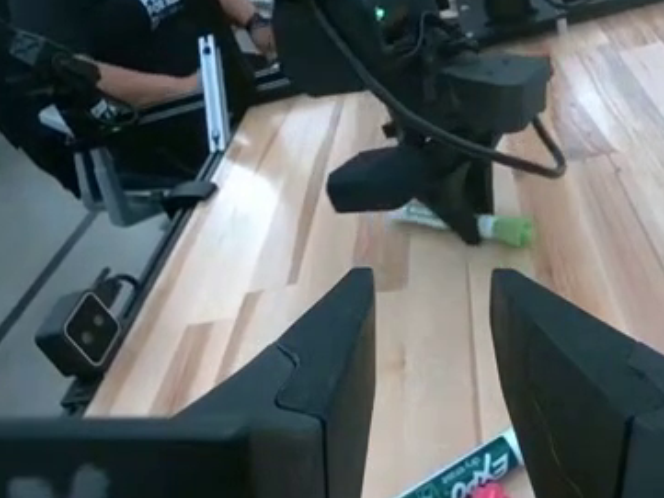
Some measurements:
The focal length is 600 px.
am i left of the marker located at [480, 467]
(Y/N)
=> Y
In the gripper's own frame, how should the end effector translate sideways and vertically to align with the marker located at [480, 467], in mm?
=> 40 mm right, then 172 mm down
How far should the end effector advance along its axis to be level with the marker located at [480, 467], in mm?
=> 124 mm
